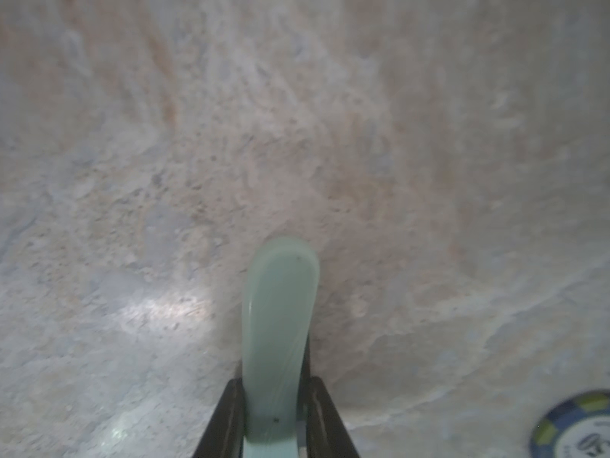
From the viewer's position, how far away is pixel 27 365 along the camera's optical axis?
0.276 ft

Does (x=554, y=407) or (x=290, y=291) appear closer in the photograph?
(x=290, y=291)

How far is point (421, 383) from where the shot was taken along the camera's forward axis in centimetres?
9.9

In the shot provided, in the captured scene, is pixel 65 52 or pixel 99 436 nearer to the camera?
pixel 65 52

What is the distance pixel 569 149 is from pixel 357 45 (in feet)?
0.218

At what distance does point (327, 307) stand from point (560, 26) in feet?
0.308

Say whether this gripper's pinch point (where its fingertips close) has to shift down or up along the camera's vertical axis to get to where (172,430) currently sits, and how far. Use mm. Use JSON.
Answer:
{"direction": "down", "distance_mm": 22}

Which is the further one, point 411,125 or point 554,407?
point 554,407

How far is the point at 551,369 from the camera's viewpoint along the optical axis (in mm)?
100

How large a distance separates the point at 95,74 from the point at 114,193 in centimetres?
3.1

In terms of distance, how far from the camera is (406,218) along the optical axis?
85 mm

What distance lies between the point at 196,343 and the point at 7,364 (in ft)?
0.251

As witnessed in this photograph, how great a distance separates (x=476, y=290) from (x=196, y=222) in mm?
94

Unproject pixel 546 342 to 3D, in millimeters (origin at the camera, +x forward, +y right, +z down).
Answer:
(98, 82, 37)

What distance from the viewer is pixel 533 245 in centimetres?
9.0

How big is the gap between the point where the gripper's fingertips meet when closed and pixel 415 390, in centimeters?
5.2

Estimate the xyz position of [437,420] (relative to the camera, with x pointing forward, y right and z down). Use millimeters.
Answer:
(103, 50, 69)

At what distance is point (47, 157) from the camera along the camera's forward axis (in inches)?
2.77

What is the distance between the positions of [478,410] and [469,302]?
0.140ft

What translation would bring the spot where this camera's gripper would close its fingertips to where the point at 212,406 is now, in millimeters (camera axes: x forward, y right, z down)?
(2, -25, 10)

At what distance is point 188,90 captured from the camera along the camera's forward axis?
71 millimetres

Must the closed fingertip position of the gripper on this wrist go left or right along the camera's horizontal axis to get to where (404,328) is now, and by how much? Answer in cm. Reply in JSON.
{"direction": "right", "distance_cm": 4.5}

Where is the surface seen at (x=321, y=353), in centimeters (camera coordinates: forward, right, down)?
(9.3, 0.5, 4.2)

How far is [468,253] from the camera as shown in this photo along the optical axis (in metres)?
0.089

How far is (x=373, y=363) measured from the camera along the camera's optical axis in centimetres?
9.5
